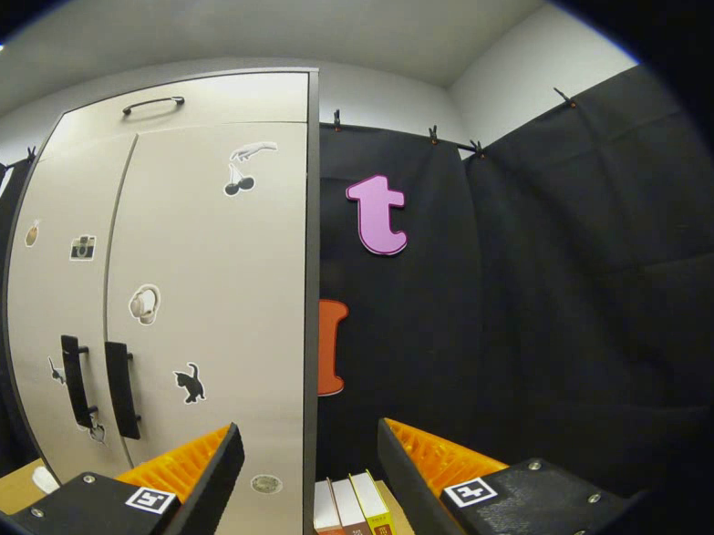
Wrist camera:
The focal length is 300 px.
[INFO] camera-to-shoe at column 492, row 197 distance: Shoe not found.
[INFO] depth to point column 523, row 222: 81.3 cm.
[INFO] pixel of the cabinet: column 201, row 317
